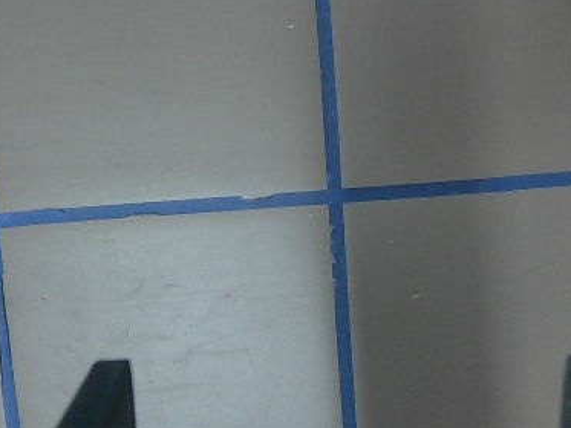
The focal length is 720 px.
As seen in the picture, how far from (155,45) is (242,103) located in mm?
70

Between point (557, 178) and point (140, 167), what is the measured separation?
0.28m

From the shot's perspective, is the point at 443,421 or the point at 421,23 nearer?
the point at 421,23

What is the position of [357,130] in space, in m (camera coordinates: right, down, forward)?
(0.048, -0.056, 0.480)

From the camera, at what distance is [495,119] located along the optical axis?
47.5 centimetres

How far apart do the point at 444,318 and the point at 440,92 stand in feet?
0.51

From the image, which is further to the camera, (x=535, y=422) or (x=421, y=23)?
(x=535, y=422)

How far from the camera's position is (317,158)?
48.3cm

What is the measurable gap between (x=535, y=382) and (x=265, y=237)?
21.3 cm

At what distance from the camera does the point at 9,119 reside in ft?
1.60

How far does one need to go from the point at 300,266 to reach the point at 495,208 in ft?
0.45

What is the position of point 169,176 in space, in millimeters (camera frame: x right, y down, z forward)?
(-79, -26, 489)

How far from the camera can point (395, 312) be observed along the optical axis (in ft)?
1.63

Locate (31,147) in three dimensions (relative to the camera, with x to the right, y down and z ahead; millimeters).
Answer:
(-173, -46, 490)

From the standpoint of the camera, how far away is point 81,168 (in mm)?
491

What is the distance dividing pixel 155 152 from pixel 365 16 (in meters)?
0.17

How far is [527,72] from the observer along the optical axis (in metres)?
0.47

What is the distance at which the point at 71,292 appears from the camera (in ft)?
1.65

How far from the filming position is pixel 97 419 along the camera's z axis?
121 millimetres

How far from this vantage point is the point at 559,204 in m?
0.48
